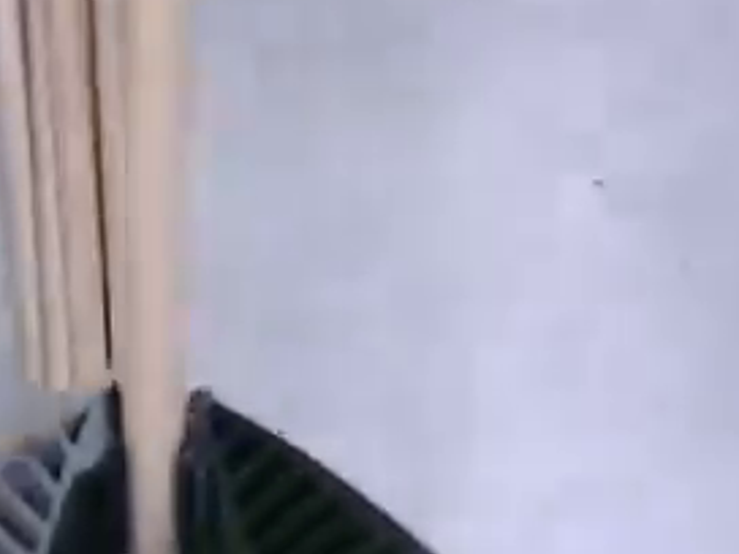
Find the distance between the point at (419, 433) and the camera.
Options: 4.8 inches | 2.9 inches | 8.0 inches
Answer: 8.0 inches
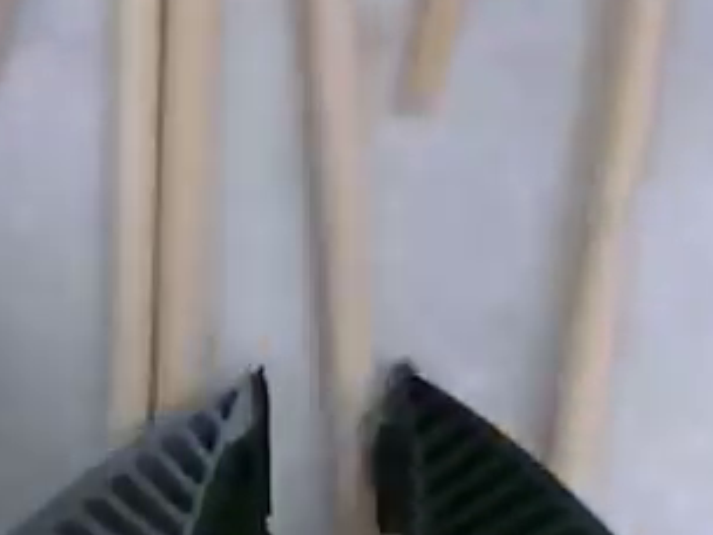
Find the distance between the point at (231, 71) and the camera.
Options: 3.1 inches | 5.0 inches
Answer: 5.0 inches
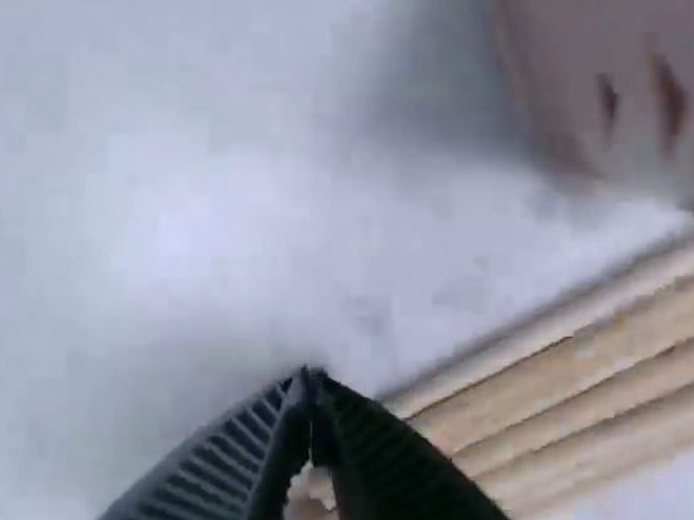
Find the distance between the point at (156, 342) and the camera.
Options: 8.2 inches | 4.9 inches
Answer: 4.9 inches
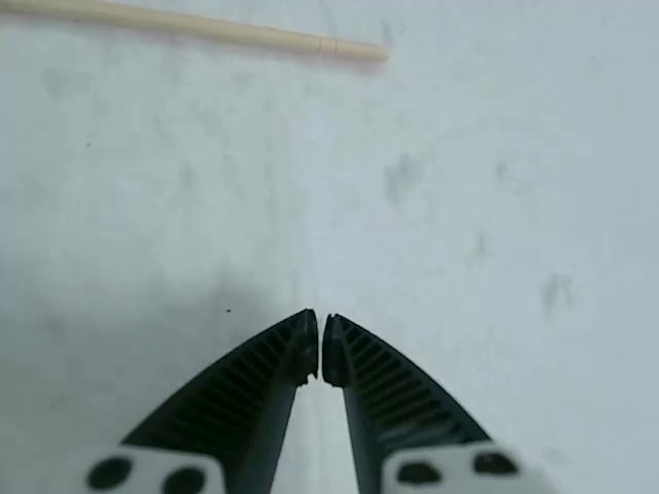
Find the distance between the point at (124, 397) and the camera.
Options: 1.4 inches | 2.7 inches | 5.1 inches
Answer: 5.1 inches
